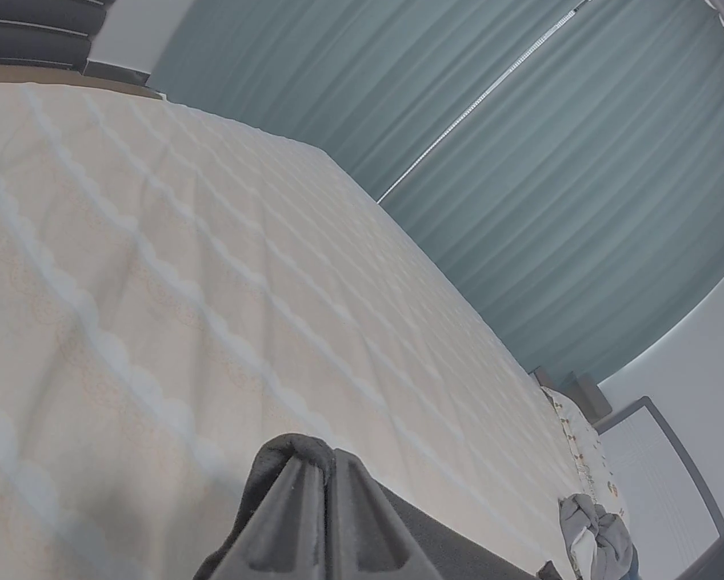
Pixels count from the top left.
**Question:** What's the range from the camera to the point at (137, 492)?
**Answer:** 10 cm

**Question:** Quick check: how far is the point at (575, 369) from the point at (402, 107)?
**Answer:** 176 cm

**Question:** Between the point at (483, 306) and the point at (402, 107), which is nearer the lens?
**Answer:** the point at (402, 107)

**Question:** If I'm looking through this camera, how far away is the point at (474, 441)?
**Answer:** 39 cm

**Question:** What's the camera's distance to the point at (387, 361)?
**Answer:** 36 cm

**Question:** From where this photo was taken, how far away is the point at (575, 369)?
**Answer:** 159 cm

